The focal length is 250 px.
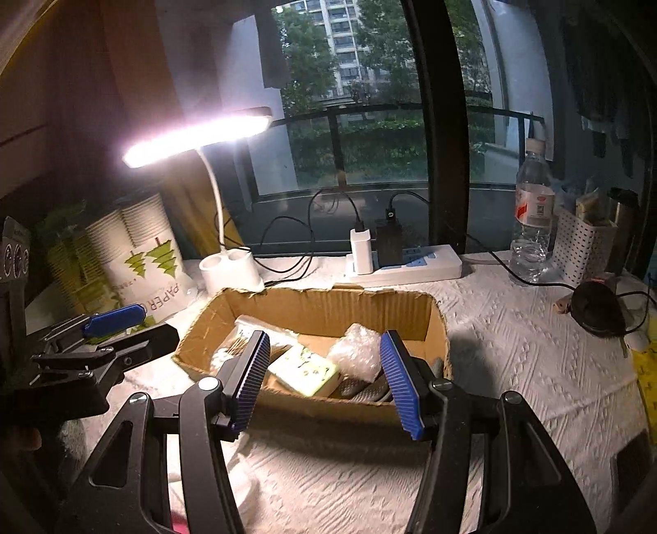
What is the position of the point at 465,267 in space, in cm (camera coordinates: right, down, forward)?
(24.3, -0.3, 39.1)

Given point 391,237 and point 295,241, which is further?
point 295,241

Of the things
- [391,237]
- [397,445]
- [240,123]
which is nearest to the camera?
[397,445]

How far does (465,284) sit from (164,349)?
392 mm

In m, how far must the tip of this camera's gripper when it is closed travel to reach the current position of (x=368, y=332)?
0.13

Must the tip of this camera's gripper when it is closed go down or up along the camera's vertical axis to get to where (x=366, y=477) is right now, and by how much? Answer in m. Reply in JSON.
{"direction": "down", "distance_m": 0.138}

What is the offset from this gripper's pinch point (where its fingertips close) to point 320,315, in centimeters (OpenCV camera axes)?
(-0.7, 1.9, 16.7)

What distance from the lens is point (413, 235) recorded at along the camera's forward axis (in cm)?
53.2

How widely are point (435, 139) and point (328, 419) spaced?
45.6cm

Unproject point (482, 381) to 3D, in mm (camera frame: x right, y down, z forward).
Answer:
(165, 119, 209)

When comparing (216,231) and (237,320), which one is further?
(216,231)

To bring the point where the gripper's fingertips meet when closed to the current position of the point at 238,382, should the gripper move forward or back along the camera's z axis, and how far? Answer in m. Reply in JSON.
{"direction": "back", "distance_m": 0.049}

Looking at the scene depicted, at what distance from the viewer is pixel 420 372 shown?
8.4 cm

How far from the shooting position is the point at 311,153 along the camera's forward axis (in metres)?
0.48

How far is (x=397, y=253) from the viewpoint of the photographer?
0.37 meters

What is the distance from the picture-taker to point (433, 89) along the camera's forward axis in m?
0.33

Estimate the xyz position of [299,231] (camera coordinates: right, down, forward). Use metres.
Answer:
(-0.055, -0.080, 0.549)

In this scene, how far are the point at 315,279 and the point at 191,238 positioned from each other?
0.29 metres

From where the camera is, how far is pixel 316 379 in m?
0.23

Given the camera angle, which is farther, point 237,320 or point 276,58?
point 276,58

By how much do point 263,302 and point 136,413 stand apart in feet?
0.84

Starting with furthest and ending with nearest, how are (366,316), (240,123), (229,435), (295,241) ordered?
1. (295,241)
2. (366,316)
3. (240,123)
4. (229,435)

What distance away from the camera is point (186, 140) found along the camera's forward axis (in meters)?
0.20

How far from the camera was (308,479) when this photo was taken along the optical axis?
16.1cm

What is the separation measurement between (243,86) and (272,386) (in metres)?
0.56

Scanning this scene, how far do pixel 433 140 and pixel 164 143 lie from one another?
42.8cm

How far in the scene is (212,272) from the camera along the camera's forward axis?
0.38 meters
